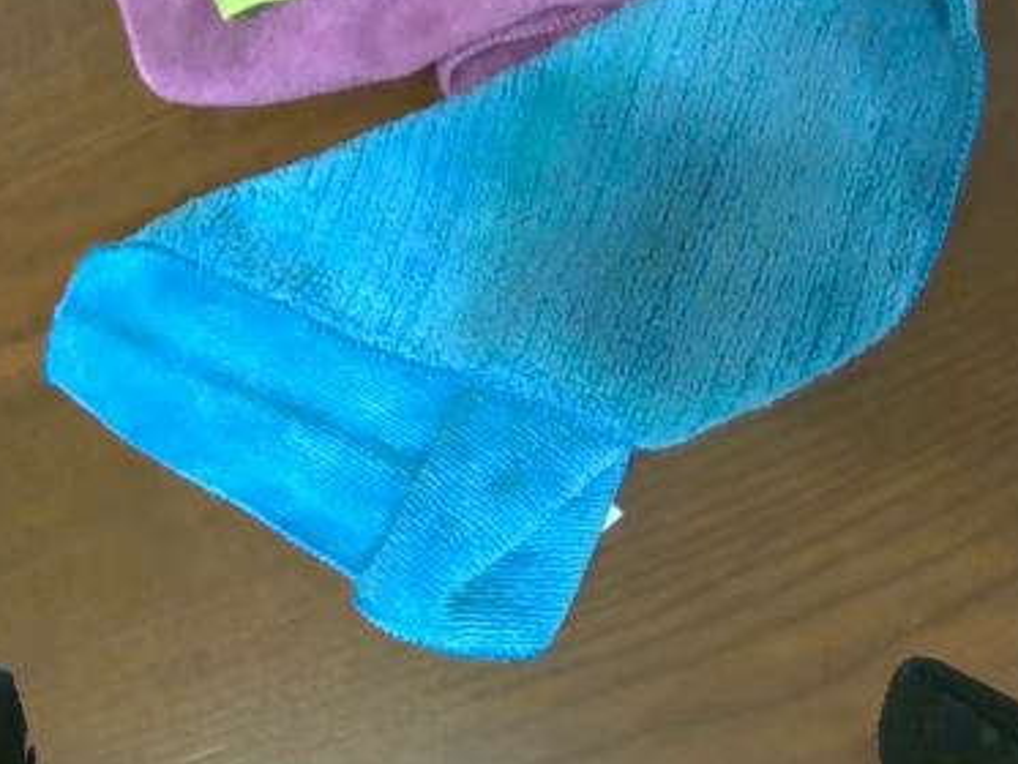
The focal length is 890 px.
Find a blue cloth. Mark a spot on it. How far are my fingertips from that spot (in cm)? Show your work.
Where the fingertips would meet: at (437, 733), depth ≈ 9.5 cm
Blue cloth: at (397, 342), depth ≈ 27.2 cm
Forward = object depth - fingertip depth = 27.2 - 9.5 = 17.7 cm
Right of the fingertips ≈ -1.3 cm
Down from the fingertips ≈ -5.5 cm
Total distance = √(forward² + right² + down²) = √(17.7² + (-1.3)² + (-5.5)²) = 18.6 cm
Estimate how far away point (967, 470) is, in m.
0.245
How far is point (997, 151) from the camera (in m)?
0.261
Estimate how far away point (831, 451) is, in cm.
25.3
